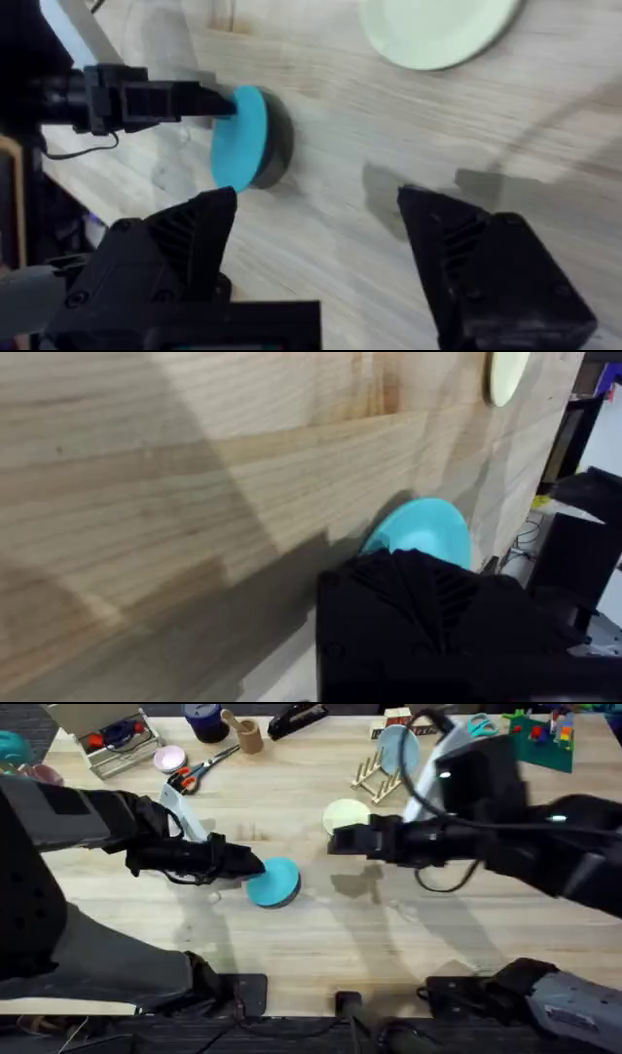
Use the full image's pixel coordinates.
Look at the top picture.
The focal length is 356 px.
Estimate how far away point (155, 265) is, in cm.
13.1
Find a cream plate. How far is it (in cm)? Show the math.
Pixel: (438, 30)
Opposite edges: (365, 35), (500, 35)
Size in the image = 500 - 365 = 135 px
Physical size ≈ 9.7 cm
Distance from the camera = focal length × physical size / size in the image = 356 × 9.7 / 135 = 25.6 cm
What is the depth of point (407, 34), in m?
0.27
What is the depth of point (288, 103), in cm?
35.0
